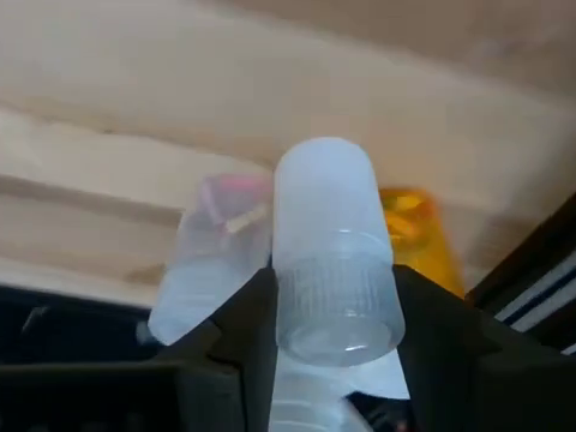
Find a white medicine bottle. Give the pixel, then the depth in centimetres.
(322,204), 11.2 cm

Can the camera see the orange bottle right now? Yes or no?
Yes

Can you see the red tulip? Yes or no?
No

